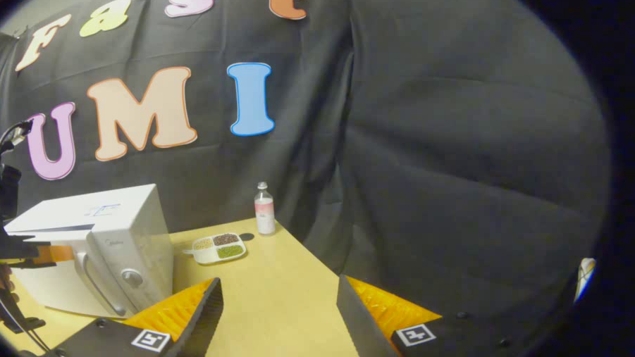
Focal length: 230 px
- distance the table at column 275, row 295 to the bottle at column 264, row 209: 31.6 cm
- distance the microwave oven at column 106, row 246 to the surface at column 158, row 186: 44.7 cm
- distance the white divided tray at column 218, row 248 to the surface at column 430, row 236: 69.2 cm
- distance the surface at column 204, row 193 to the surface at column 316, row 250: 59.2 cm
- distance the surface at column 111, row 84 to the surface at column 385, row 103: 96.4 cm
